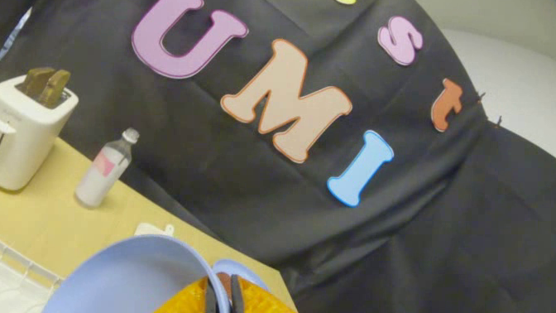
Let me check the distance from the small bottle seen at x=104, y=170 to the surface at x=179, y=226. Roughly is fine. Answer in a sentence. It comes to 31 cm.
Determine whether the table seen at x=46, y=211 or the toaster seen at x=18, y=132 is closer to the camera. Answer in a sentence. The nearer one is the toaster.
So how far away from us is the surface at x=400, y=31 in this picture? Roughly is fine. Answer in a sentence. Its depth is about 100 cm.
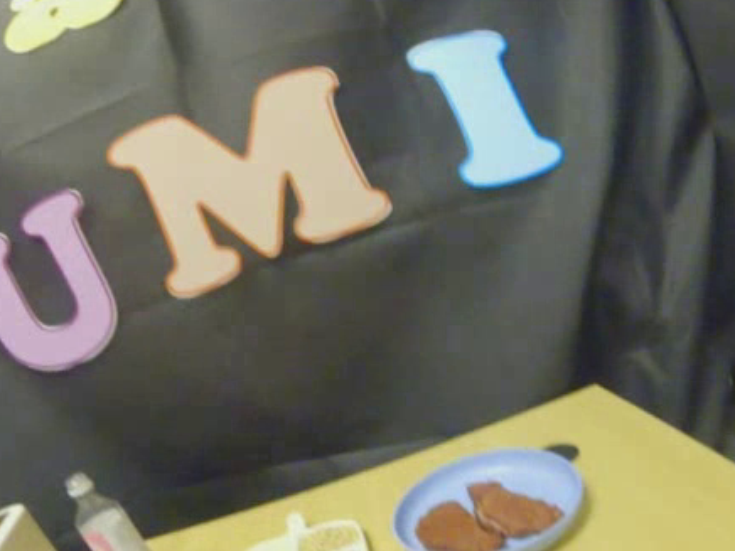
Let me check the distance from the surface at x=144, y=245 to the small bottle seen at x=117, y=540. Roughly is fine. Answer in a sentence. It comes to 54 cm.
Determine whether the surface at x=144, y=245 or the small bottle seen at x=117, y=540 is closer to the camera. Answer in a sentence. The nearer one is the small bottle seen at x=117, y=540.
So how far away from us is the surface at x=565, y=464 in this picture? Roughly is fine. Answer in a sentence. Its depth is about 52 cm.
